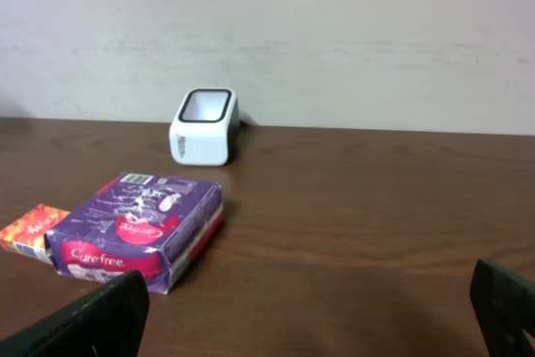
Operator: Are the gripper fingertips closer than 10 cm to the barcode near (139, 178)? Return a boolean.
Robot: false
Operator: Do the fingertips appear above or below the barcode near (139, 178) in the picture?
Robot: below
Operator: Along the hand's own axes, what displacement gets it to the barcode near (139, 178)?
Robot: left: 18.0 cm, down: 7.6 cm, forward: 24.4 cm
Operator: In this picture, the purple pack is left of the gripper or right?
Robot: left
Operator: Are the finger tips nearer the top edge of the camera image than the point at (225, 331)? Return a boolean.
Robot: true
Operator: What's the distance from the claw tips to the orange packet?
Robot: roughly 35.1 cm
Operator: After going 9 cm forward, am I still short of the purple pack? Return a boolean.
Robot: true
